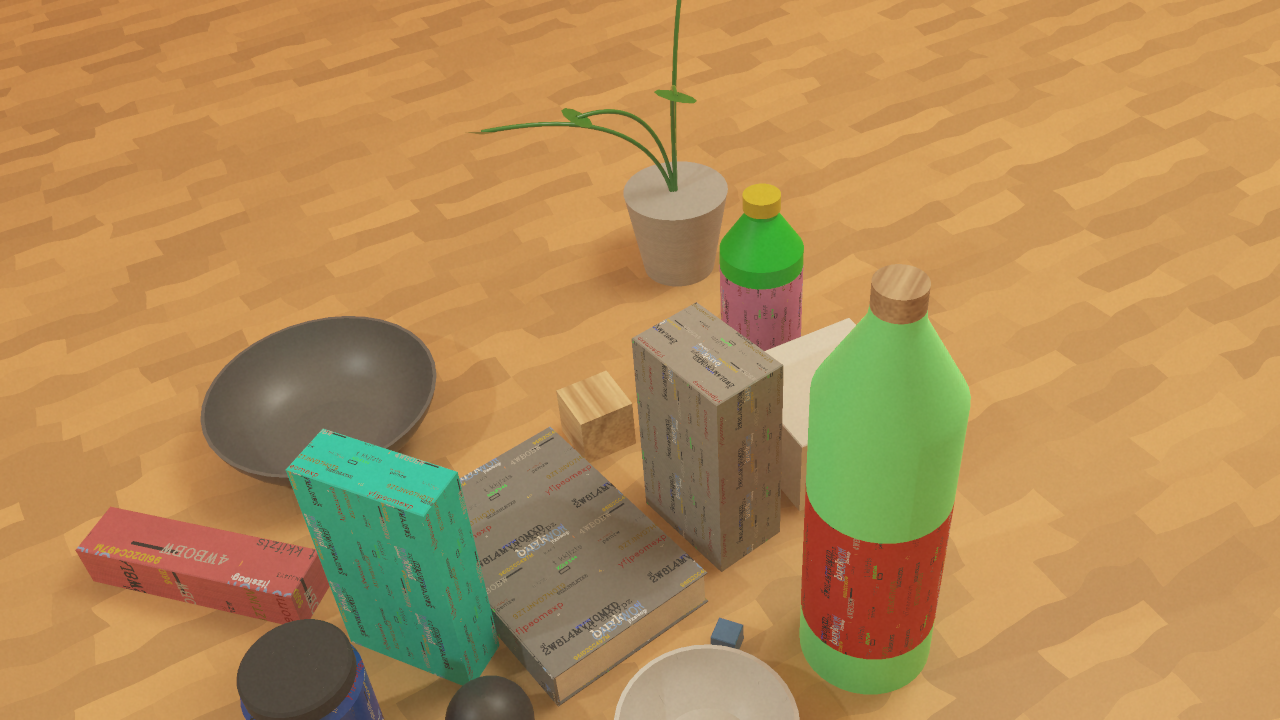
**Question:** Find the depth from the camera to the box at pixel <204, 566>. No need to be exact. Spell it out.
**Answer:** Eight hundred fifty-nine millimetres.

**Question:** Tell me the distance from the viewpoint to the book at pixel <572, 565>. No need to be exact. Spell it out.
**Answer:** Eight hundred forty-five millimetres.

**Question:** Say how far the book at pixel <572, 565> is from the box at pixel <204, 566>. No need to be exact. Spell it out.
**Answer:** Two hundred sixty-four millimetres.

